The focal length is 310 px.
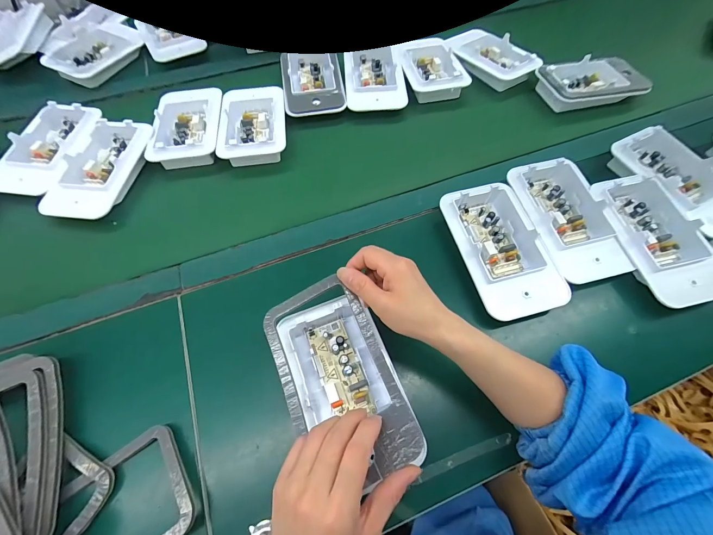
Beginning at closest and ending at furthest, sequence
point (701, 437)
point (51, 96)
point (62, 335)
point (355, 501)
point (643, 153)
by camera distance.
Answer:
point (355, 501)
point (62, 335)
point (643, 153)
point (51, 96)
point (701, 437)

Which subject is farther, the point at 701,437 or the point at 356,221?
the point at 701,437

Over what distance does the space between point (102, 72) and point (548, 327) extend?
0.858m

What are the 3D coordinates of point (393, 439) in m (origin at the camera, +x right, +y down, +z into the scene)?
(0.029, 0.134, 0.238)

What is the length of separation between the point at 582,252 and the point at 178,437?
0.498 m

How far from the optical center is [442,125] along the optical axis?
53.9 centimetres

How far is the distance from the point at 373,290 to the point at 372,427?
109 millimetres

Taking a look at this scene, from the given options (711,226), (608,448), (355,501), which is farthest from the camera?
(711,226)

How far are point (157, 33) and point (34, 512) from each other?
81.2cm

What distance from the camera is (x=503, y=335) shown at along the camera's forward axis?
1.154ft

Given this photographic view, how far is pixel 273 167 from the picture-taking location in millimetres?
489

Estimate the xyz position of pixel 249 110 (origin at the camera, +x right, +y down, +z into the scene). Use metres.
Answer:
(-0.183, -0.267, 0.520)

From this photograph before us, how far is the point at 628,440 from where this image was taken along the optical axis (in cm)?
23.2

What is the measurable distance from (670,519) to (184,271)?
1.597 ft

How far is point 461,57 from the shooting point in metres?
0.581

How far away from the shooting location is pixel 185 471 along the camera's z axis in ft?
0.920

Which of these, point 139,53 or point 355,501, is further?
point 139,53

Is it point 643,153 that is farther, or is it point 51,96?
point 51,96

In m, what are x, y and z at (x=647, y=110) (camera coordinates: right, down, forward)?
(0.524, -0.284, 0.550)

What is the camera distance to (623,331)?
35.5 cm

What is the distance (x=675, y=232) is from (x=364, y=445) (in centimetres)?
46.1

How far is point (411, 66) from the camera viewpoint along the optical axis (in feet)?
1.814

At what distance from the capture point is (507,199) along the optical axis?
1.310ft
